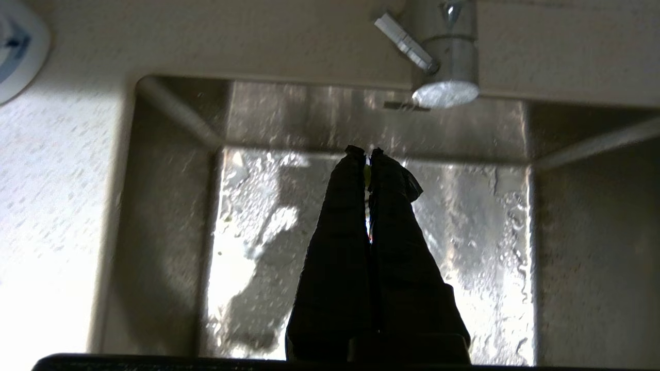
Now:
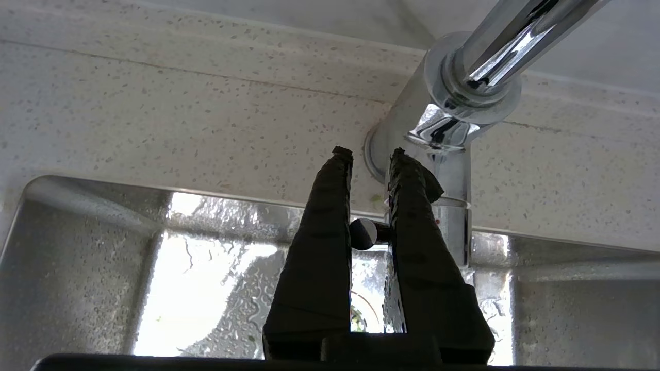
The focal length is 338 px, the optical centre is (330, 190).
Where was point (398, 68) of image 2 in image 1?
out of view
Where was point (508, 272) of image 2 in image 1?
[528, 167]
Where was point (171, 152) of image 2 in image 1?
[238, 49]
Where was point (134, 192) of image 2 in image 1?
[210, 88]
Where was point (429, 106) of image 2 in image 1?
out of view
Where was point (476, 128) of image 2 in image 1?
out of view
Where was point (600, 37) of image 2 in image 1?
out of view
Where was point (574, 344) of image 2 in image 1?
[586, 213]
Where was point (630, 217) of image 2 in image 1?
[629, 74]
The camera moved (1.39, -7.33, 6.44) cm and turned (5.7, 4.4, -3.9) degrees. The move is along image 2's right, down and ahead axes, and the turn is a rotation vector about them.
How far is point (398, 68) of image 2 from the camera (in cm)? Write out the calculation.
Match in image 1: out of view, so can't triangulate
Estimated depth ≈ 22.1 cm
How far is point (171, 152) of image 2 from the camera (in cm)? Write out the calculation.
Match in image 1: (238, 49)
Lens distortion: small
Corrected for the turn = (238, 49) rotated by (-5.7, -4.4, 3.9) degrees = (222, 78)
Disparity in y = 78 − 152 = -74 px
Pixels from centre = 78 − 190 = -112 px
Depth = (focal length × move down − pixels from centre × move ahead) ÷ disparity = (338 × (-7.33) − (-112) × 6.44) ÷ (-74) = (-2477.54 − (-721.28)) ÷ (-74) = -1756.26 ÷ (-74) = 23.7 cm
